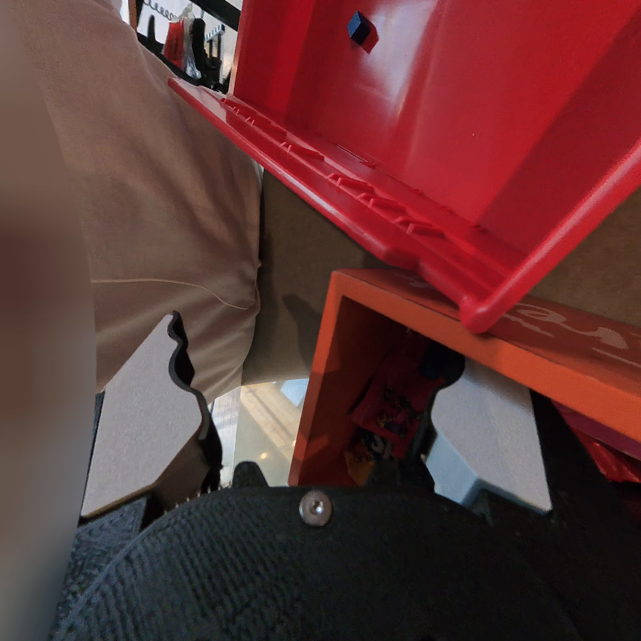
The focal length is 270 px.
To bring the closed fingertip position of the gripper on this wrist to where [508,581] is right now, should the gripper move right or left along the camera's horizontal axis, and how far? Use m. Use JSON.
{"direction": "right", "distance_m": 0.031}

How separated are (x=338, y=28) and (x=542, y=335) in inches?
10.41

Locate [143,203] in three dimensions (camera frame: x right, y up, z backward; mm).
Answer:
(-134, 88, -203)

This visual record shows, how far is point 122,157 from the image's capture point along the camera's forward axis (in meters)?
0.192

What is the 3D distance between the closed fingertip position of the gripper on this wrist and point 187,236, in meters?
0.148

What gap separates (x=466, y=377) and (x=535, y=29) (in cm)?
16.9

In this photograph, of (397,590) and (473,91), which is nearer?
(397,590)

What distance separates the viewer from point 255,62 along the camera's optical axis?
8.94 inches

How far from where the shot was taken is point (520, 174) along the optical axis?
137 millimetres

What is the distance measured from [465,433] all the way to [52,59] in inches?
11.54

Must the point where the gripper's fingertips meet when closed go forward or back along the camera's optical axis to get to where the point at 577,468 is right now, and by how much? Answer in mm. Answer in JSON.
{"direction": "back", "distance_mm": 93}

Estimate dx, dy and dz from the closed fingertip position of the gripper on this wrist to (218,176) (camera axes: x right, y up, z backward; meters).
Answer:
(-0.094, 0.121, -0.098)

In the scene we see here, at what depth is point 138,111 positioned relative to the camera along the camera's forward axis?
0.652 ft

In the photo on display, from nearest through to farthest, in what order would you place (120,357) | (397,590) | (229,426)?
(397,590) < (120,357) < (229,426)

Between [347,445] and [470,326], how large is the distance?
4.88 inches

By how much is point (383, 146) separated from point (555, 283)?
0.456ft

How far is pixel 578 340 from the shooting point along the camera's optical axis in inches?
3.15

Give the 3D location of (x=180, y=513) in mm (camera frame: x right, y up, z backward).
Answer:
(-26, -35, -49)

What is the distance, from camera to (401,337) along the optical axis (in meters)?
0.153

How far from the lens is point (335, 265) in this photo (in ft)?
0.793

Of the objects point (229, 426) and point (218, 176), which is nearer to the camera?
point (218, 176)

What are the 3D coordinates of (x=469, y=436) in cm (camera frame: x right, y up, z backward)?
(3.7, -2.9, -6.7)

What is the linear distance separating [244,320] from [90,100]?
212mm

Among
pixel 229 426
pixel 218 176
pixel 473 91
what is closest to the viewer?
pixel 473 91

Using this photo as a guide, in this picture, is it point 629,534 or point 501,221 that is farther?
point 501,221

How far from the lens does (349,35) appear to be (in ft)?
0.649

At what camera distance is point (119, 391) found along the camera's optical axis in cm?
7.9
